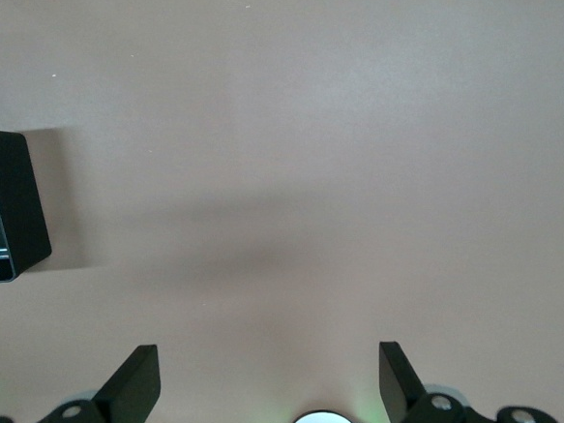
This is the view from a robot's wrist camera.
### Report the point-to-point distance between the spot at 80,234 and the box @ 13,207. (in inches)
That's roughly 4.7in.

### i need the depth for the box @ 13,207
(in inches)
23.3in.

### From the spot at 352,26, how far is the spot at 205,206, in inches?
Looks like 14.8in.

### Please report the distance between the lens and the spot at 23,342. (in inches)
The camera is 29.3in from the spot at 23,342.

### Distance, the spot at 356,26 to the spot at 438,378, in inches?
Estimated: 25.1in.

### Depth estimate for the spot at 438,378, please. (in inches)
The camera is 27.1in from the spot at 438,378.

